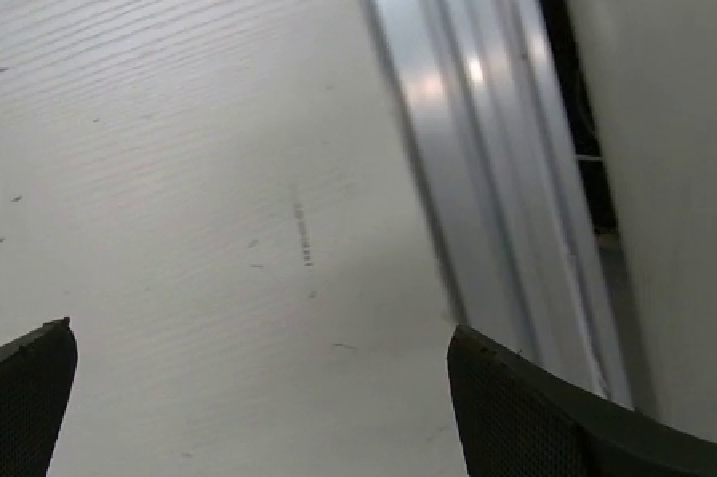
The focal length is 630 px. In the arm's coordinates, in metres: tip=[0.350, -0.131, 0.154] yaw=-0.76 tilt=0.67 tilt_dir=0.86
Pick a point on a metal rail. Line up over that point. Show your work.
Metal rail: pixel (477, 116)
Going straight down, the gripper lands at: (284, 238)
Gap right in the picture ~ 0.085 m
Gap up in the picture ~ 0.056 m
Picture right, in the arm's axes = (cos(yaw), sin(yaw)) = (cos(-0.76), sin(-0.76)) = (0.725, -0.689)
Picture up, in the arm's axes = (-sin(yaw), cos(yaw)) = (0.689, 0.725)
Move = gap right * picture right + gap up * picture up = 0.085 * (0.725, -0.689) + 0.056 * (0.689, 0.725) = (0.100, -0.018) m
Goal = tip + move = (0.350, -0.131) + (0.100, -0.018) = (0.450, -0.149) m
Length of the move = sqrt(0.100**2 + (-0.018)**2) = 0.102 m
Lined up before the move (within 0.02 m)? 0.102 >= 0.02, so no
